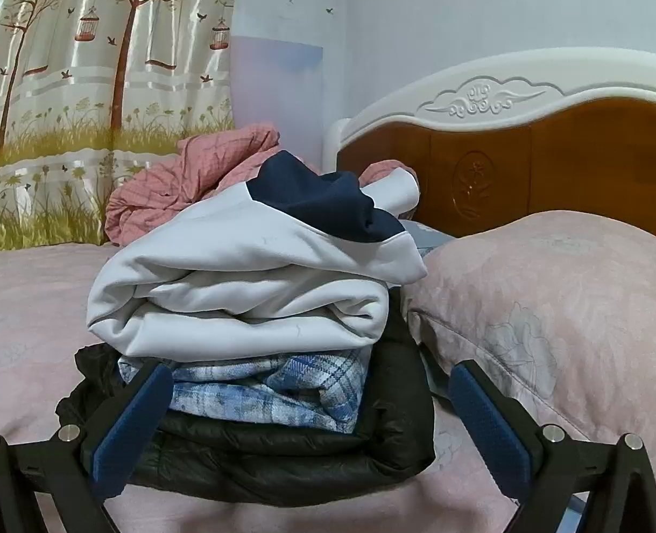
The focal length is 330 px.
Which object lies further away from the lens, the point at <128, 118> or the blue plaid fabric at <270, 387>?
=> the point at <128, 118>
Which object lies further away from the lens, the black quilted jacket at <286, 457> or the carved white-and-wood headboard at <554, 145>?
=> the carved white-and-wood headboard
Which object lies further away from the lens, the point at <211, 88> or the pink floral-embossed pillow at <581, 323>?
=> the point at <211, 88>
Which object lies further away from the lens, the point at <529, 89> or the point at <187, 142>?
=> the point at <187, 142>
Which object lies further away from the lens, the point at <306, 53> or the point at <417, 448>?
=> the point at <306, 53>
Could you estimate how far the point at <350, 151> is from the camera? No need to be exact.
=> 1232 millimeters
